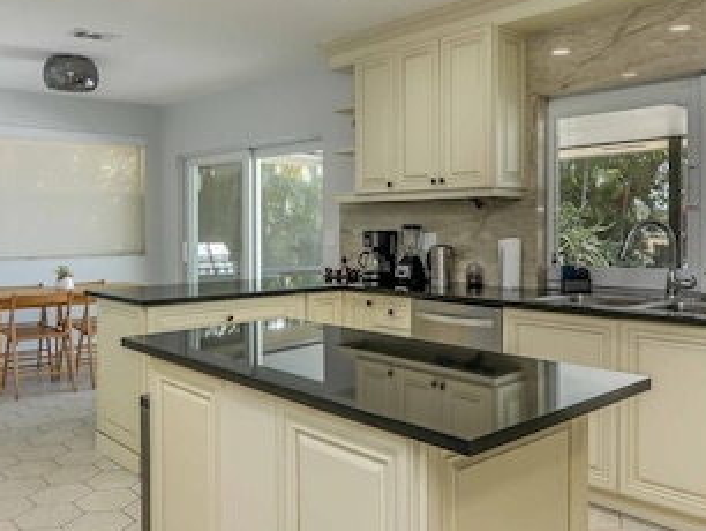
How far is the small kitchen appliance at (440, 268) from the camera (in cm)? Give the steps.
Opposite edges: (440, 243), (440, 294)
Actual size ≈ 31.1 cm
Apparent size = 294 - 243 = 51 px
Focal length ≈ 730 px
Depth = focal length * actual size / apparent size = 730 * 31.1 / 51 = 445.2 cm
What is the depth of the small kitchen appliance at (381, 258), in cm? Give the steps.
Opposite edges: (380, 229), (377, 286)
Actual size ≈ 38.5 cm
Apparent size = sqrt((380 - 377)^2 + (286 - 229)^2) = 57 px
Depth = focal length * actual size / apparent size = 730 * 38.5 / 57 = 493.1 cm
